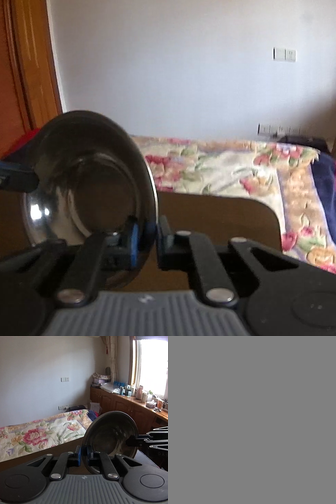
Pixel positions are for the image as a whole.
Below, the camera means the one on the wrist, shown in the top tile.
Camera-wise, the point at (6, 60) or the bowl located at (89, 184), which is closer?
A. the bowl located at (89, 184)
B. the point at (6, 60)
A.
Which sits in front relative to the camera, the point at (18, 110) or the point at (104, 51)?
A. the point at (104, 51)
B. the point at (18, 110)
B.
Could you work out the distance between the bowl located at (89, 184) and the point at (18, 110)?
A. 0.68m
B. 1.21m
B.
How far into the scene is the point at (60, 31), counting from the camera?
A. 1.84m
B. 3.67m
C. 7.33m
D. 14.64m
A.
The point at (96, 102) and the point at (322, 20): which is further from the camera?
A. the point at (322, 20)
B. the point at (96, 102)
B.
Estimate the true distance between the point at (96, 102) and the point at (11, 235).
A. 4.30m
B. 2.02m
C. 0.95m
B.
